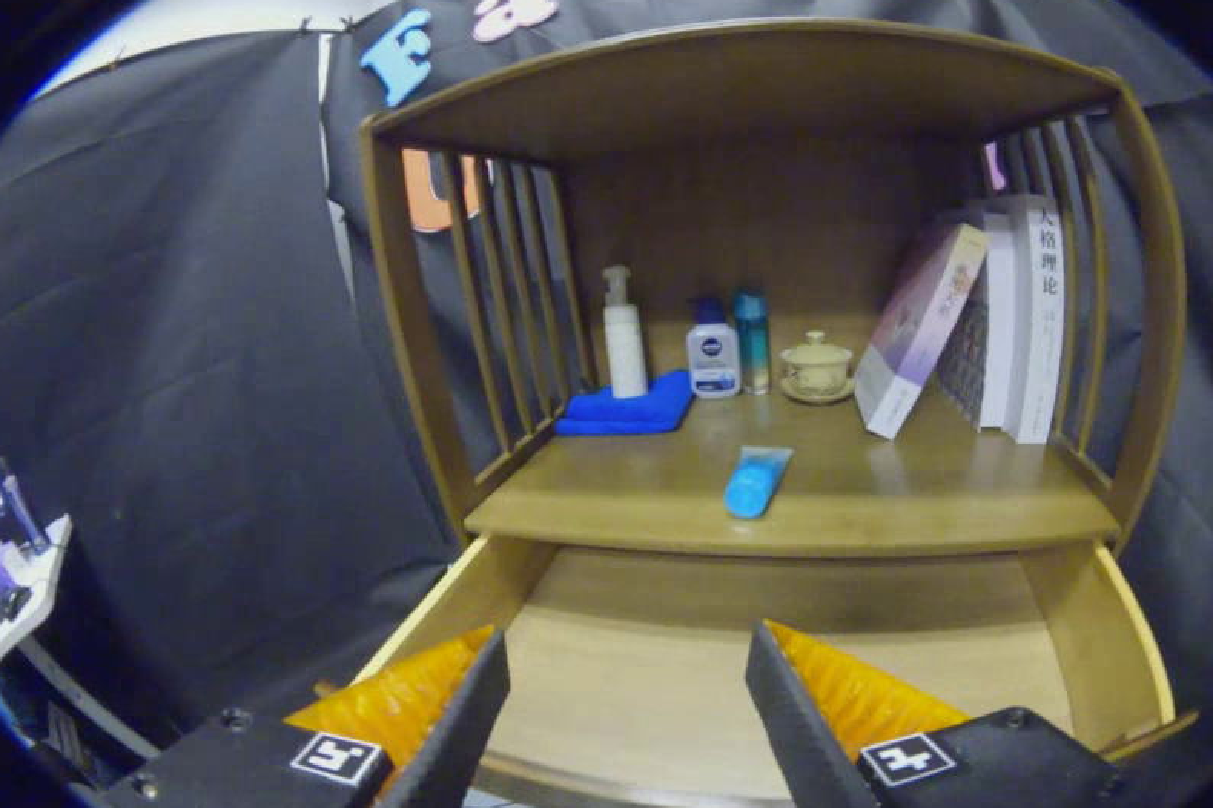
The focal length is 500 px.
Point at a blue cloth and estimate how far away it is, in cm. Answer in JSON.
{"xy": [601, 415], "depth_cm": 54.0}
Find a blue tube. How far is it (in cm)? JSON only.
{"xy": [757, 473], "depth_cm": 35.1}
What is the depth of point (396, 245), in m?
0.30
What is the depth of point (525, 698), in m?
0.32
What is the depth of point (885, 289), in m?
0.51
